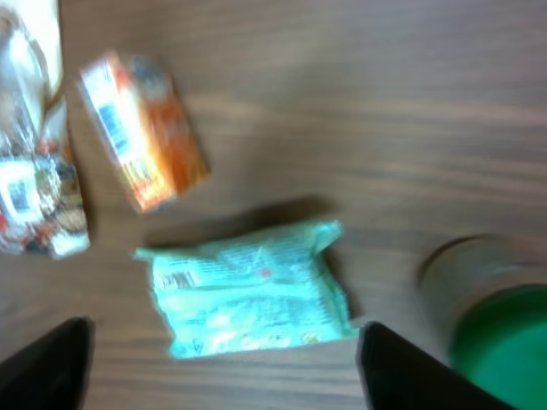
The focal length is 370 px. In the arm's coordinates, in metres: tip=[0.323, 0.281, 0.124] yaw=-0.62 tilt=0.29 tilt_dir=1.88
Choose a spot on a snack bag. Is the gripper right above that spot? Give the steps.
Snack bag: at (133, 104)
Spot straight below the gripper: (279, 209)
Offset right in the image: about -0.064 m
Offset up in the image: about 0.059 m
Image right, in the arm's axes = (cos(yaw), sin(yaw)) = (cos(-0.62), sin(-0.62)) = (0.814, -0.581)
Image up, in the arm's axes = (-sin(yaw), cos(yaw)) = (0.581, 0.814)
Move = offset right * image right + offset up * image up = -0.064 * (0.814, -0.581) + 0.059 * (0.581, 0.814) = (-0.018, 0.085) m
New position = tip + move = (0.323, 0.281) + (-0.018, 0.085) = (0.305, 0.366) m
Distance to move = sqrt((-0.018)^2 + 0.085^2) = 0.087 m
Lined up (within 0.02 m)? 0.087 >= 0.02, so no
